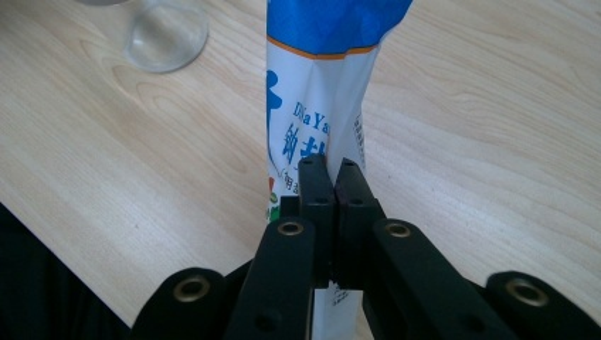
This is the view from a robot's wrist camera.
### Camera-to-surface at (82, 213) range? Round it. Don't use digits.
twenty-three centimetres

### which is deeper the surface at (240, 326) or the surface at (549, 125)
the surface at (549, 125)

### What's the range from the camera to the surface at (187, 65)? Round it. Don't use digits.
twenty-seven centimetres

### Give me the range from the camera to the surface at (149, 106). Round it. Don't use digits.
twenty-six centimetres

